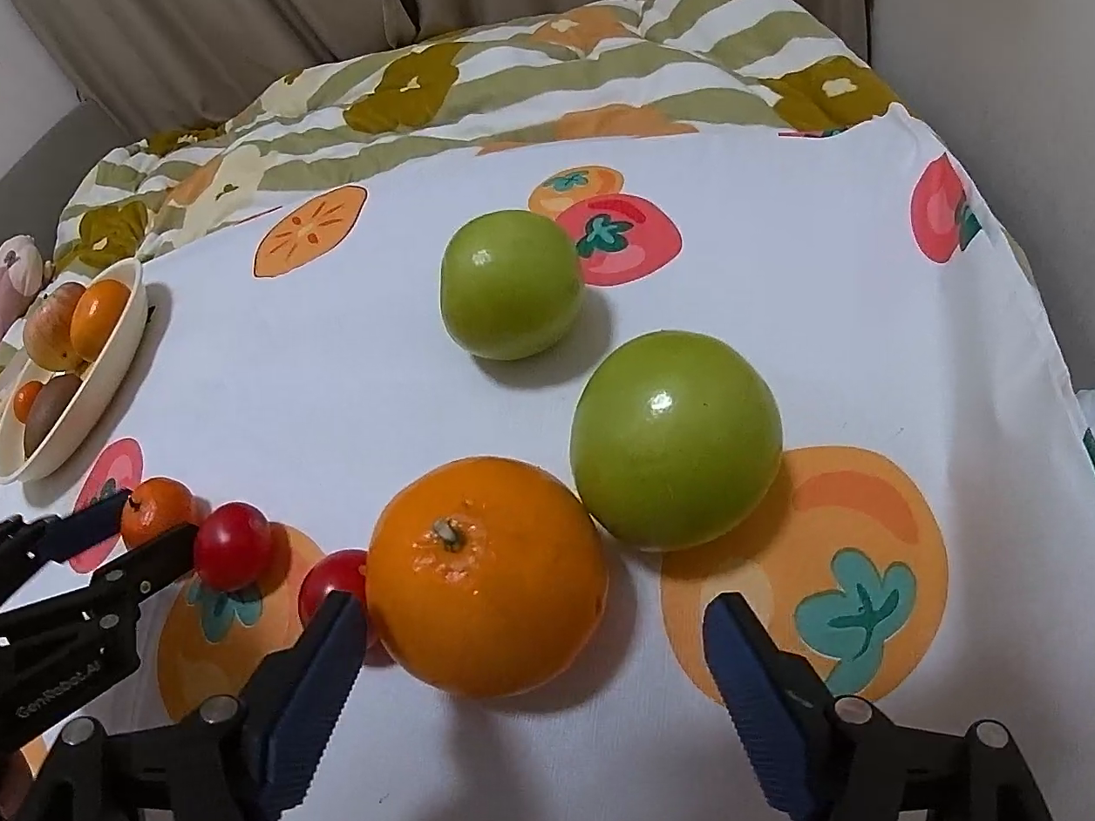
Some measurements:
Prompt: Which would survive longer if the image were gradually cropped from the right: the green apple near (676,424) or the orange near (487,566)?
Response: the orange

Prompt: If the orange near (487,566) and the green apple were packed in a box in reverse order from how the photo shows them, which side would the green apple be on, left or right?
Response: left

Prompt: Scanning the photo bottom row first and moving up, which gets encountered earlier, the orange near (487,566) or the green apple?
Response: the orange

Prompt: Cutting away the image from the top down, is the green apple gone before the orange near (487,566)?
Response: yes

